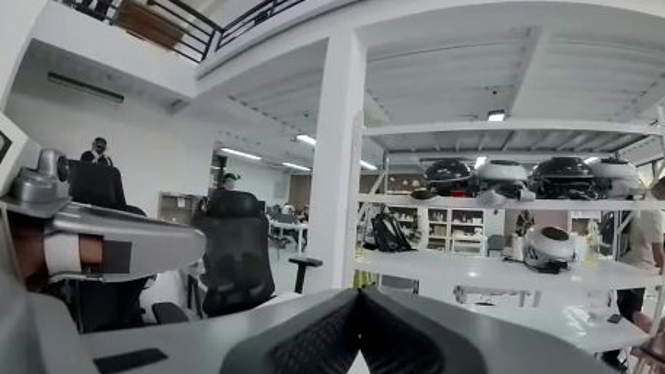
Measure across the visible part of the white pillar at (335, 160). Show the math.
Real span ≈ 28.8 cm
Opposite edges: (313, 159), (358, 162)
Span in the image = √((358 - 313)² + (162 - 159)²) = 45 px
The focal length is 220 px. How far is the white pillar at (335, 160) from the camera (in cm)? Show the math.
Distance from the camera = focal length × real span / span in the image = 220 × 28.8 / 45 = 140.8 cm
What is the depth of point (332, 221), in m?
1.288
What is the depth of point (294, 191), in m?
5.575
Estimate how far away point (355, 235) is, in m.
1.321
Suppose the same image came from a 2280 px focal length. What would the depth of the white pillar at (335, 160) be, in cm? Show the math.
Distance from the camera = focal length × real span / span in the image = 2280 × 28.8 / 45 = 1459.2 cm
